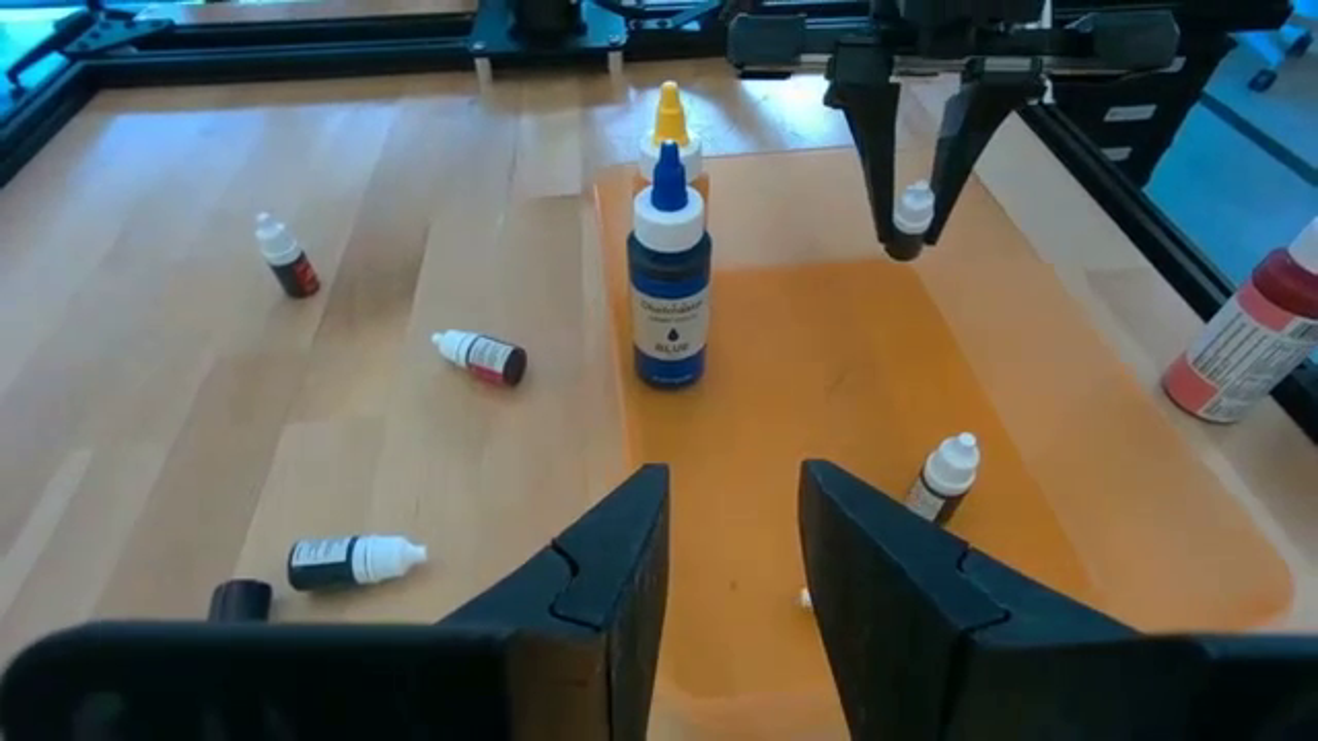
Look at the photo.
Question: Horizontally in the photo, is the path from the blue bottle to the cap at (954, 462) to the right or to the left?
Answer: right

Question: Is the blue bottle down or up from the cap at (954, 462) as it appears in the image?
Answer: up

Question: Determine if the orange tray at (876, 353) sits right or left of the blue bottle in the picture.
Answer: right

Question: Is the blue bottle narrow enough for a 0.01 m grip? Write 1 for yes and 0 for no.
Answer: 0

